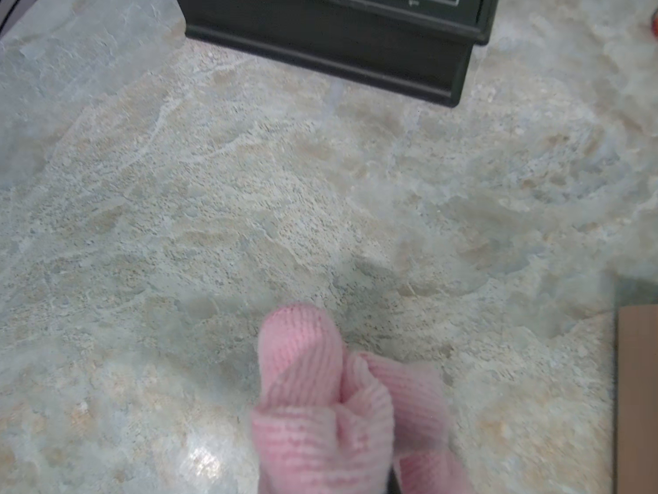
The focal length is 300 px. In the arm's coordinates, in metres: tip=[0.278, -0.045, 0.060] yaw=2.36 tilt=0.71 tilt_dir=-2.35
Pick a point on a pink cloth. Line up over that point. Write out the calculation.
Pink cloth: pixel (350, 415)
Where the gripper would land: (338, 430)
Offset right in the image ≈ 0.004 m
Offset up in the image ≈ 0.011 m
Image right, in the arm's axes = (cos(yaw), sin(yaw)) = (cos(2.36), sin(2.36)) = (-0.710, 0.704)
Image up, in the arm's axes = (-sin(yaw), cos(yaw)) = (-0.704, -0.710)
Move = offset right × image right + offset up × image up = 0.004 × (-0.710, 0.704) + 0.011 × (-0.704, -0.710) = (-0.011, -0.005) m
Goal = tip + move = (0.278, -0.045) + (-0.011, -0.005) = (0.267, -0.050) m
Distance to move = √((-0.011)² + (-0.005)²) = 0.012 m
Lined up to begin with (within 0.02 m)? 0.012 < 0.02, so yes
